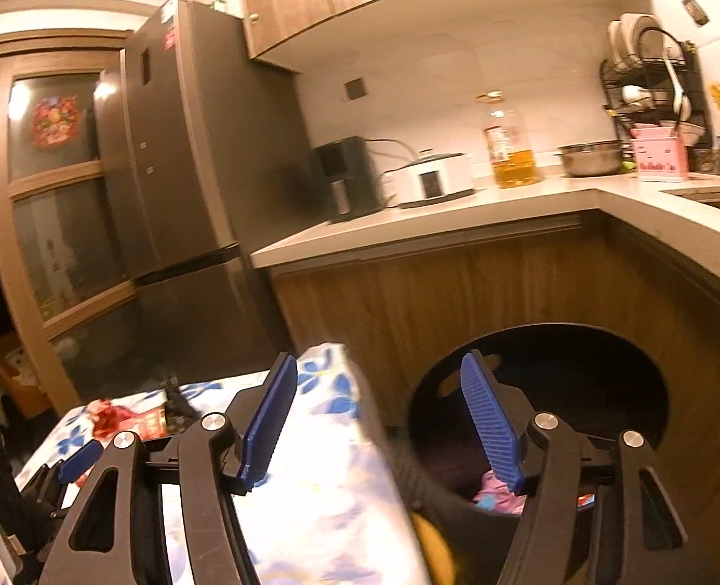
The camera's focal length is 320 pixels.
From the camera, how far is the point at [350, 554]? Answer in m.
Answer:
0.188
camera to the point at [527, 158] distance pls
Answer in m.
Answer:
0.874
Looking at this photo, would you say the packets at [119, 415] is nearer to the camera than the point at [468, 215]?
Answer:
Yep
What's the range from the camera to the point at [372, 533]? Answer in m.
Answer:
0.204
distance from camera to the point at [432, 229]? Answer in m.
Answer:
0.743
